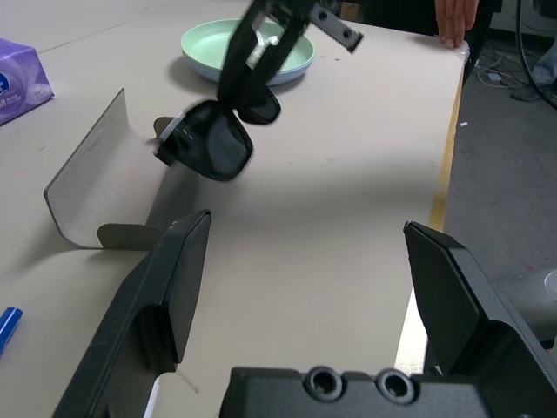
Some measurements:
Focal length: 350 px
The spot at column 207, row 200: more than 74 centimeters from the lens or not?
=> no
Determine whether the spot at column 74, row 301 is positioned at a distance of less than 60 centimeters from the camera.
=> yes
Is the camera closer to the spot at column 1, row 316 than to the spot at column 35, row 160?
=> yes
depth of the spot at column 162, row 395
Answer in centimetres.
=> about 19.6 centimeters
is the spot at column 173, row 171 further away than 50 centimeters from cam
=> no
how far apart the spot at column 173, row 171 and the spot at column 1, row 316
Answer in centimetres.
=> about 17.6 centimeters
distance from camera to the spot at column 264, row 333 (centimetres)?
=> about 22.6 centimeters
